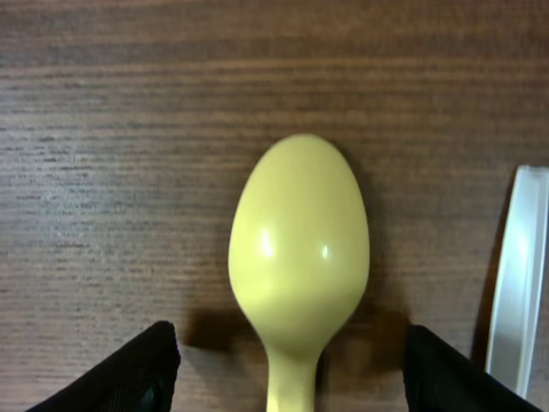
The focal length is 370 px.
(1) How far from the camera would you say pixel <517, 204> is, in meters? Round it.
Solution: The depth is 0.09 m.
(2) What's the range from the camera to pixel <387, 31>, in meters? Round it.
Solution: Depth: 0.09 m.
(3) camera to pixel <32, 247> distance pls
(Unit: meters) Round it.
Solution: Maybe 0.11 m.
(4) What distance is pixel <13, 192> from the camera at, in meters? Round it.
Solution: Close to 0.10 m.
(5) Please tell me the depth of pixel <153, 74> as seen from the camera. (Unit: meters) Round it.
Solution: 0.10 m from the camera.
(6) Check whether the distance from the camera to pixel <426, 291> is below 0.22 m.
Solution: Yep
